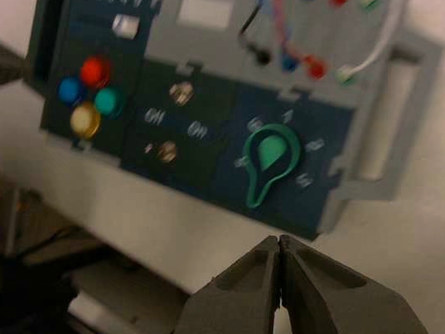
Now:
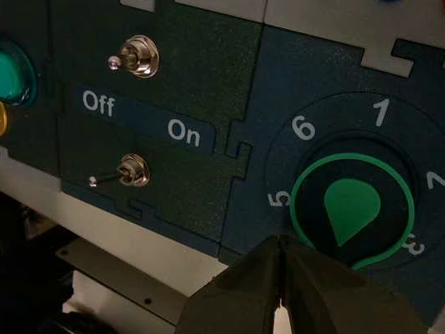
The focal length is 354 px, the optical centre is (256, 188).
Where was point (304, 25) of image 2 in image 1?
[255, 81]
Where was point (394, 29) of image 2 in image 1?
[290, 83]
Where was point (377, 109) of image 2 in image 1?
[285, 115]
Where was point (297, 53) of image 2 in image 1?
[253, 92]
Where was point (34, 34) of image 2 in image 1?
[128, 83]
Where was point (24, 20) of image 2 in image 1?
[125, 76]
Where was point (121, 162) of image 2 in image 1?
[161, 145]
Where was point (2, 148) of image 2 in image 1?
[89, 144]
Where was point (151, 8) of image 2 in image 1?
[189, 75]
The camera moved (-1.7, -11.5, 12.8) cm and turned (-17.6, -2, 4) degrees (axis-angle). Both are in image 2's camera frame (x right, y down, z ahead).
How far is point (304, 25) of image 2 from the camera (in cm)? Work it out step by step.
Same point in image 1: (255, 81)
Lens distortion: small
Without the rotation = (255, 81) rotated by (17.6, 2, -4) degrees = (255, -55)
Parallax in y = -55 - 25 = -80 px
Pixels from centre = -55 - 188 = -243 px
Depth = (focal length * move down - pixels from centre * move ahead) / parallax = (354 * (-11.5) - (-243) * 12.8) / (-80) = (-4071 - (-3110.4)) / (-80) = -960.6 / (-80) = 12.0 cm
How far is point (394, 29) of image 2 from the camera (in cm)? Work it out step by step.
Same point in image 1: (290, 83)
Lens distortion: small
Without the rotation = (290, 83) rotated by (17.6, 2, -4) degrees = (296, -56)
Parallax in x = 296 - 394 = -98 px
Pixels from centre = 296 - 256 = 40 px
Depth = (focal length * move right - pixels from centre * move ahead) / parallax = (354 * (-1.7) - 40 * 12.8) / (-98) = (-601.8 - 512) / (-98) = -1113.8 / (-98) = 11.4 cm
